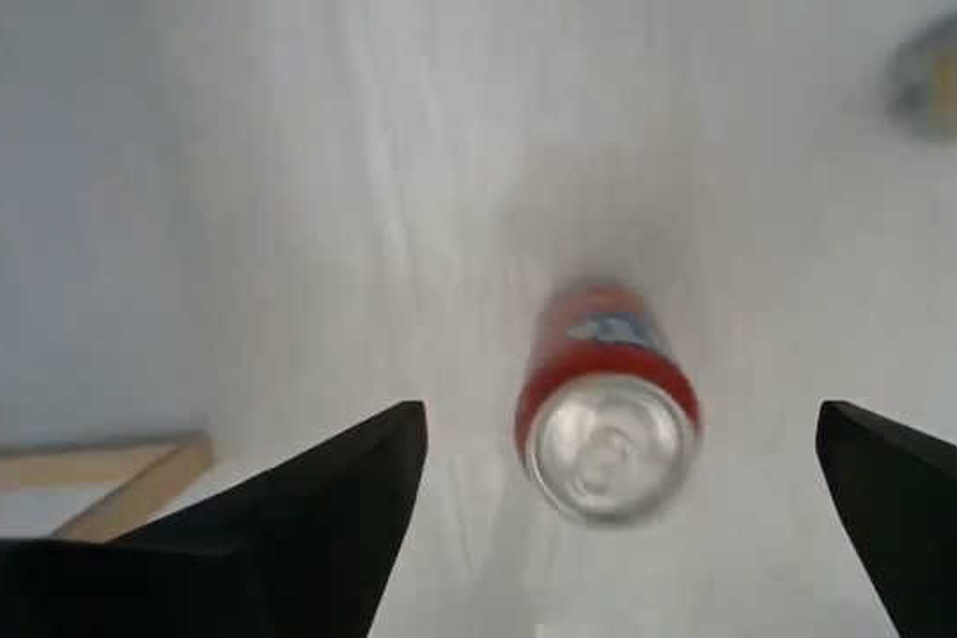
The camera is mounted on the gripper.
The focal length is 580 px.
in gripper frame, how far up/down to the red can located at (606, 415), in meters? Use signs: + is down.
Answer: 0.031
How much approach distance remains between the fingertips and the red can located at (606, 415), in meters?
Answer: 0.061
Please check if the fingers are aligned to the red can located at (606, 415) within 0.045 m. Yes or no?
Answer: Yes
